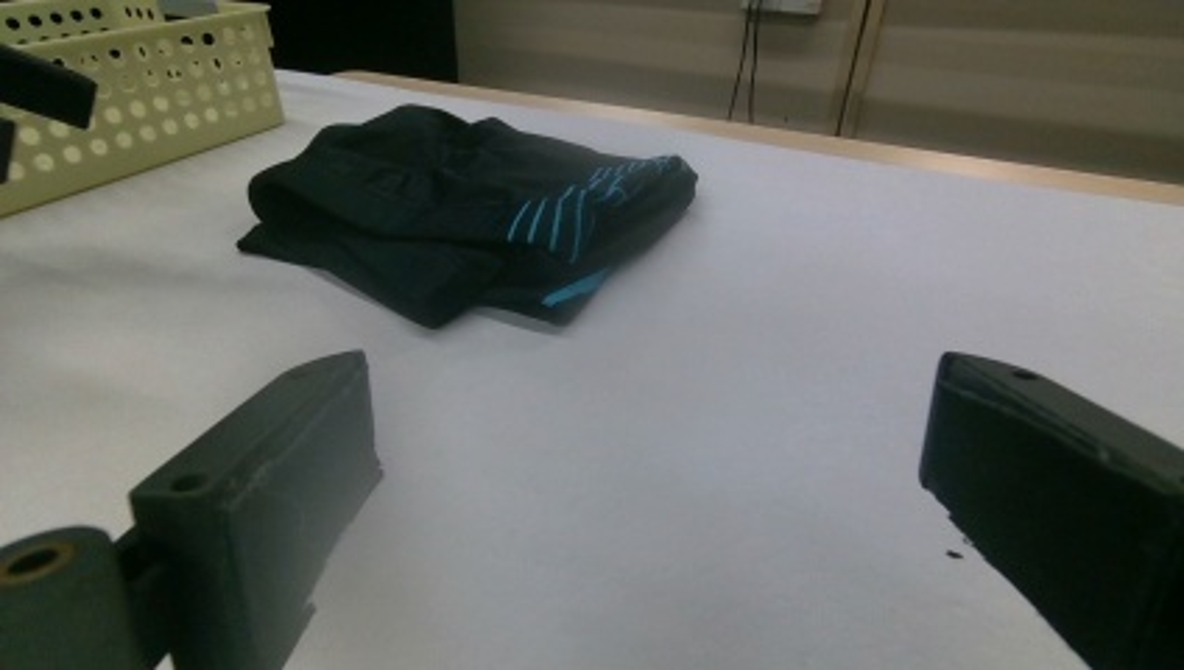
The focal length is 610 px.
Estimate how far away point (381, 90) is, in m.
0.542
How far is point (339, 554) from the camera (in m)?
0.167
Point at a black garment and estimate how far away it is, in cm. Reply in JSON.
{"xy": [462, 216], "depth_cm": 26.8}
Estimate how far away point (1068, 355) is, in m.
0.232
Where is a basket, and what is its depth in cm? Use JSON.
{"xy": [182, 73], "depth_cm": 39.7}
